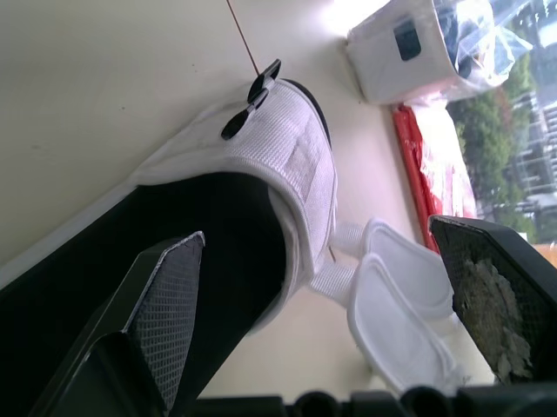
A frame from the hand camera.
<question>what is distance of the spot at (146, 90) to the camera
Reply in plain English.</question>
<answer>Roughly 6.3 inches from the viewpoint.</answer>
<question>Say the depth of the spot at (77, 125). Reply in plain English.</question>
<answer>The spot at (77, 125) sits about 5.3 inches away.</answer>
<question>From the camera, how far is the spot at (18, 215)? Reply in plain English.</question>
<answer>The camera is 4.6 inches from the spot at (18, 215).</answer>
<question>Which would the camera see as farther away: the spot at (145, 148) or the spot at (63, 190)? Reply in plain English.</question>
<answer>The spot at (145, 148) sits farther back.</answer>
